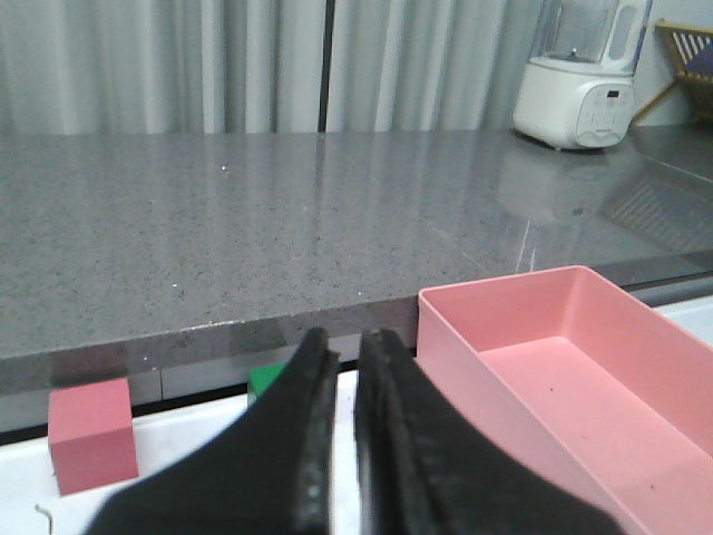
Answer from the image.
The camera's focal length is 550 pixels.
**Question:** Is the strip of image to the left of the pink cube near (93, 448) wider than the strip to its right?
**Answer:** no

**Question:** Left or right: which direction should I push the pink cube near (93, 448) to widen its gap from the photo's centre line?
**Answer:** left

